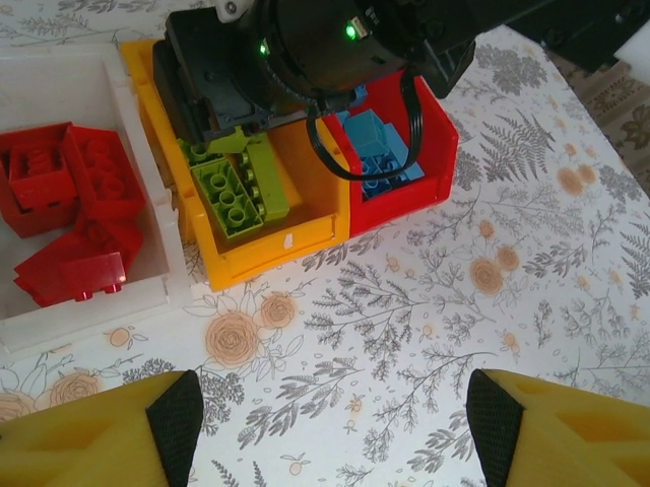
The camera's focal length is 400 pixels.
Query: On the horizontal interval spanning the centers of the blue lego at pixel (x=364, y=127) and the lime green lego at pixel (x=258, y=167), which end, right or left, is the blue lego at pixel (x=364, y=127) at?
(A) left
(B) right
Result: B
Query: After rotating this photo by 360 degrees, is the lime green lego at pixel (x=258, y=167) to the right or left of the blue lego at pixel (x=364, y=127)?
(A) left
(B) right
Result: A
